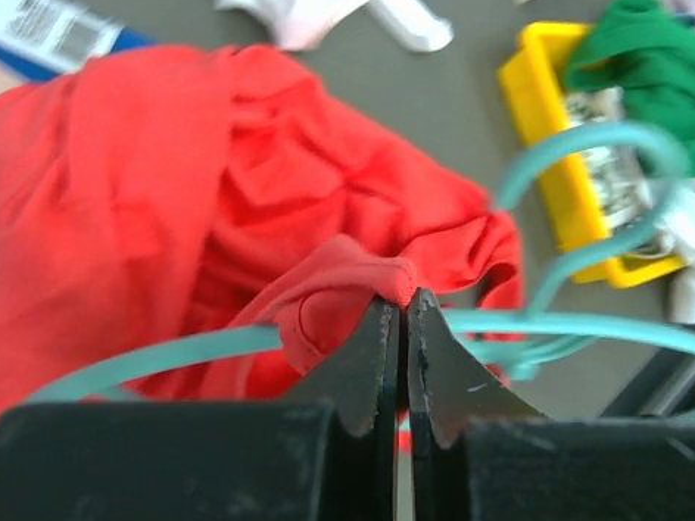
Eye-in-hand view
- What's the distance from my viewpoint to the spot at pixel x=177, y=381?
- It's roughly 32 centimeters from the lens.
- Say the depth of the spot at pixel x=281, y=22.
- Roughly 39 centimeters.
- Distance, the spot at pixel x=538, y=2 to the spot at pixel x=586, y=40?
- About 11 centimeters apart.
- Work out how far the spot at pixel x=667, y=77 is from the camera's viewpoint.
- Roughly 49 centimeters from the viewpoint.
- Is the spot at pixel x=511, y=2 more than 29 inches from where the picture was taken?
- no
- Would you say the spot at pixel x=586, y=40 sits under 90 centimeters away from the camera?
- yes
